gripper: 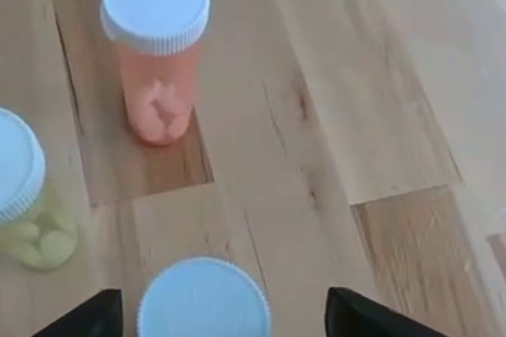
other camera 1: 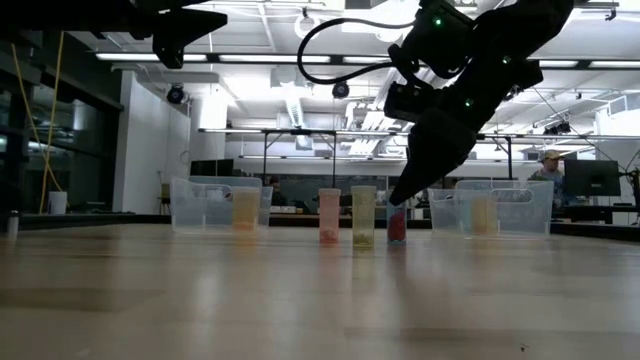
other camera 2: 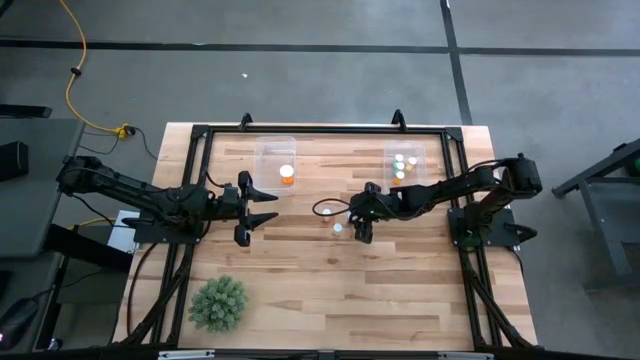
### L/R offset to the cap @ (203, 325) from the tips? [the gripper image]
Left: 0.8 centimetres.

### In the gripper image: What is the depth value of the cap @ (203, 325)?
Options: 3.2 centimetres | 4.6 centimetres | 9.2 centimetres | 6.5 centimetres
9.2 centimetres

